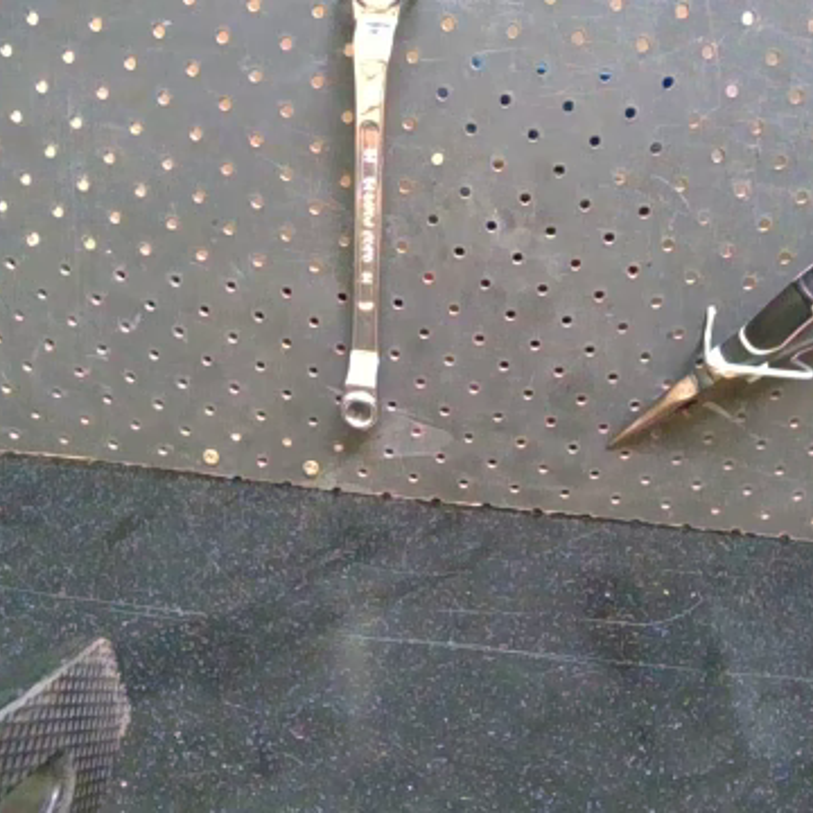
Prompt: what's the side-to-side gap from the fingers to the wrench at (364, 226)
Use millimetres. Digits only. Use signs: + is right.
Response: -56

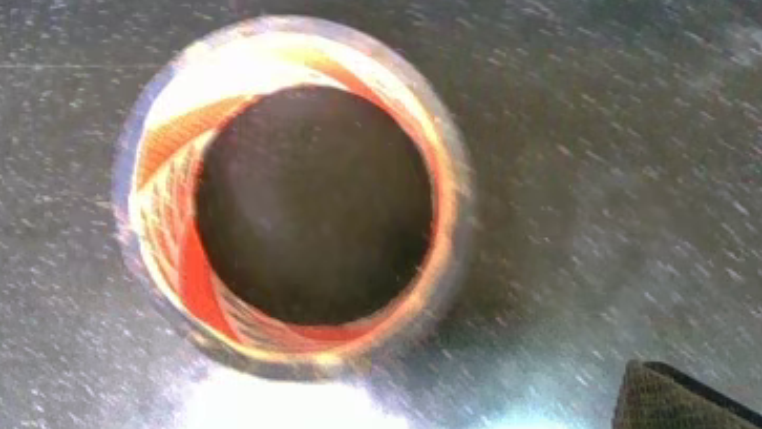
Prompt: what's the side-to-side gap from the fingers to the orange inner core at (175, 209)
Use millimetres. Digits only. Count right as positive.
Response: -39

